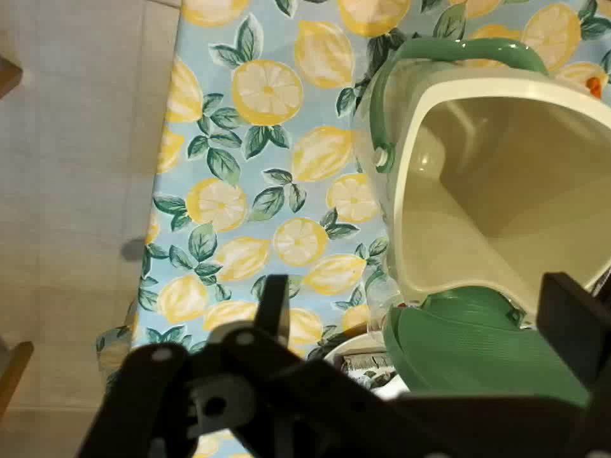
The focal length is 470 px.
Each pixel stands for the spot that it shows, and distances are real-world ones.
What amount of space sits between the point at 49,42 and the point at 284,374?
126.5 cm

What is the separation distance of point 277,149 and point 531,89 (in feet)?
0.961

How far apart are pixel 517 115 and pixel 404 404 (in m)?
0.546

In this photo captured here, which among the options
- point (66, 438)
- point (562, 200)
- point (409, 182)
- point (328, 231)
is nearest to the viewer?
point (562, 200)

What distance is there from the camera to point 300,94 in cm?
52.2

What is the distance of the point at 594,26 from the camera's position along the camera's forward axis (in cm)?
52.1

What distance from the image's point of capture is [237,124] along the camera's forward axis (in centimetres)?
53.1

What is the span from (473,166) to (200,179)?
1.130ft

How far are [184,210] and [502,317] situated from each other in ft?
1.249

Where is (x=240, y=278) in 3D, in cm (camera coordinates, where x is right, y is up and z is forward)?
(-8.9, -6.9, 64.8)

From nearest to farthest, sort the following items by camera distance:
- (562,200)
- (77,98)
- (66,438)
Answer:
(562,200) → (77,98) → (66,438)

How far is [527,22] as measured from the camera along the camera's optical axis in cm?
51.1

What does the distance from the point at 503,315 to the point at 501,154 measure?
0.231 m

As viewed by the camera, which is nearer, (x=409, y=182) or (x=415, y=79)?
(x=415, y=79)

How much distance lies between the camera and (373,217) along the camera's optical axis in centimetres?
62.4

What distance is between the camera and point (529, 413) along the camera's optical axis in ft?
0.291

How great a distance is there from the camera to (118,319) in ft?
5.174

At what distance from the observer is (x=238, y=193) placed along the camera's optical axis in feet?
1.899

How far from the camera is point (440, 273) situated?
1.349ft

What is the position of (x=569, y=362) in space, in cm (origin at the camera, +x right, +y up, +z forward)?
(7.9, -4.0, 13.6)

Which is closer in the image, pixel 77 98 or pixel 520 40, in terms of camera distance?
pixel 520 40

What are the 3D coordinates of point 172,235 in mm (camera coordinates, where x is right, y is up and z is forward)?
(-167, -8, 597)

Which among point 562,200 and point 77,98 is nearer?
point 562,200
